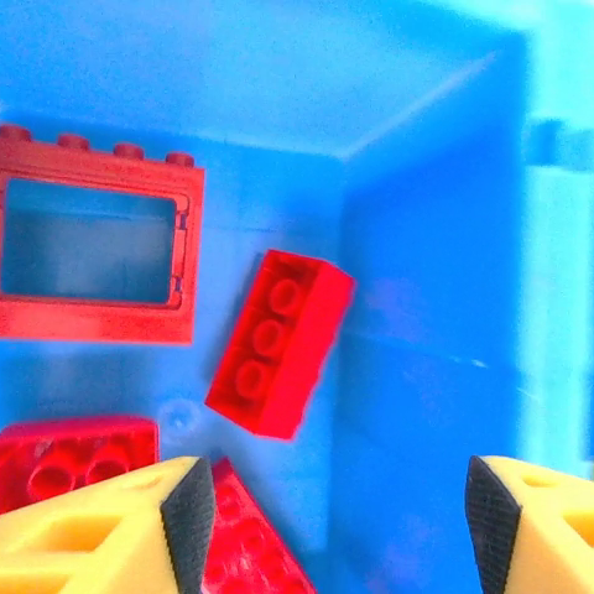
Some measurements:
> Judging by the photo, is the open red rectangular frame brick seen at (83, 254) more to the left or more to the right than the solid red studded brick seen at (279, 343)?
Left
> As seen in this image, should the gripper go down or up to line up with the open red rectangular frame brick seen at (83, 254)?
Up
